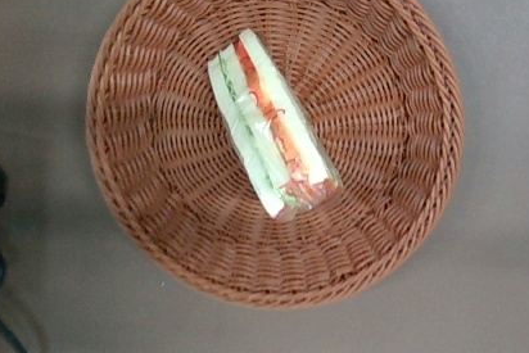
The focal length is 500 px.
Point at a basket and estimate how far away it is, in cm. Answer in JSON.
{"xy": [385, 54], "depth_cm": 41.2}
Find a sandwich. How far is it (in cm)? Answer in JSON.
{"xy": [270, 125], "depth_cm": 34.1}
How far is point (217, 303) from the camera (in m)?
0.485
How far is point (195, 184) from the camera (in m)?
0.439
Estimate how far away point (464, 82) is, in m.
0.430
